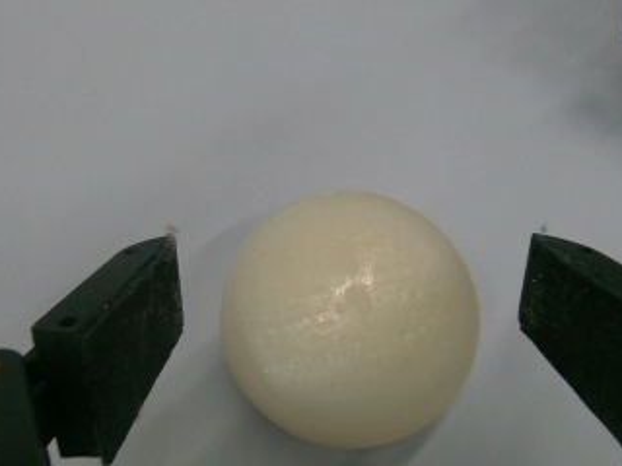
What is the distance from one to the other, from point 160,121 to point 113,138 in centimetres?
2.0

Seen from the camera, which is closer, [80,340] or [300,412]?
[80,340]

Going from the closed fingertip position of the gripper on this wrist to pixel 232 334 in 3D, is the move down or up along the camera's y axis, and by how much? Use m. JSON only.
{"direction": "down", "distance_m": 0.017}

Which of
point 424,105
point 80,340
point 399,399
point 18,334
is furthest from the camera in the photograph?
point 424,105

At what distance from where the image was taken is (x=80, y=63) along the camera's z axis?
0.627 ft

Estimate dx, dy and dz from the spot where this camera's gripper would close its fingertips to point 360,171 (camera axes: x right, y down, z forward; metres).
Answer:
(0.011, -0.032, 0.053)

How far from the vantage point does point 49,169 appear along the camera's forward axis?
0.527 ft

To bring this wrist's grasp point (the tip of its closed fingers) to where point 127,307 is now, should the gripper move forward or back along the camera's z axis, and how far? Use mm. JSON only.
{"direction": "back", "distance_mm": 40}

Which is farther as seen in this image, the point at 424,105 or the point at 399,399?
the point at 424,105

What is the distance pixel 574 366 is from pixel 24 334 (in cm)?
14.7

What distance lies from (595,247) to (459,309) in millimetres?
86

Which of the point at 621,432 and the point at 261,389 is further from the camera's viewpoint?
the point at 261,389

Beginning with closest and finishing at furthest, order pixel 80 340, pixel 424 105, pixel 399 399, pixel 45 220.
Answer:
pixel 80 340 → pixel 399 399 → pixel 45 220 → pixel 424 105

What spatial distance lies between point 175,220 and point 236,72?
0.081 meters

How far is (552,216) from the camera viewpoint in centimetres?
16.1

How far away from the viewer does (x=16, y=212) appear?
150mm

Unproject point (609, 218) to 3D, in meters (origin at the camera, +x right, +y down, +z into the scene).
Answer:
(0.115, -0.006, 0.162)

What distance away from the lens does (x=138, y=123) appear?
0.572 ft

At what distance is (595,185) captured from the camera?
0.169 metres

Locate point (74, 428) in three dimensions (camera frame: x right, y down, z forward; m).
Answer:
(-0.037, 0.031, 0.065)

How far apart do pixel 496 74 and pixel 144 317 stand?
0.635 ft

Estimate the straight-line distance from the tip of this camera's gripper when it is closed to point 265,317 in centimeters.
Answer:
2.7

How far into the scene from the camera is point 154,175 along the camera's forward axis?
0.530ft

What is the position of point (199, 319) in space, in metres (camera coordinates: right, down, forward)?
(-0.036, 0.028, 0.134)

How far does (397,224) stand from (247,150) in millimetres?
81

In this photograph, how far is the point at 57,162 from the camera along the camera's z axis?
0.533 feet

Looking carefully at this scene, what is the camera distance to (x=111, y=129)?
172 millimetres
